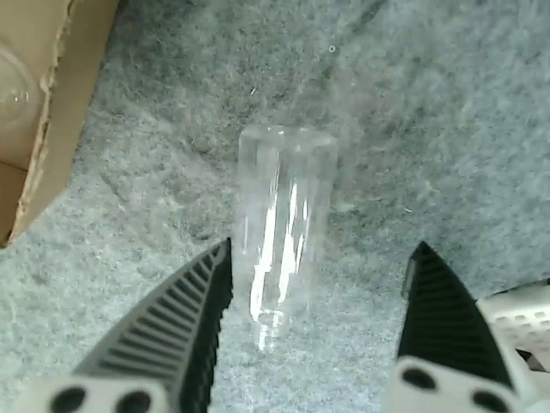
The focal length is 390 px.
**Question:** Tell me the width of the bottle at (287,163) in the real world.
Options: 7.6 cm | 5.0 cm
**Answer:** 5.0 cm

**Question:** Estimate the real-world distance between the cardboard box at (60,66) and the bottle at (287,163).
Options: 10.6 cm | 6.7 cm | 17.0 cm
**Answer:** 10.6 cm

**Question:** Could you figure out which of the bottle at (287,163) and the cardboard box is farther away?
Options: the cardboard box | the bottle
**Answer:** the bottle

